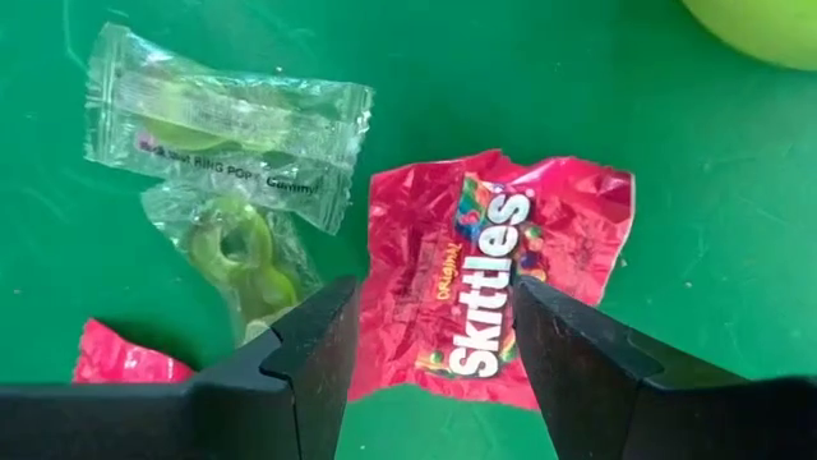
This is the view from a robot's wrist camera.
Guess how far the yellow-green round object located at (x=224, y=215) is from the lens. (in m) approx. 0.126 metres
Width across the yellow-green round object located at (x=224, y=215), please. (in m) approx. 0.024 metres
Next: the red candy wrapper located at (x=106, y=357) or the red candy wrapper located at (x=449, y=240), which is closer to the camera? the red candy wrapper located at (x=449, y=240)
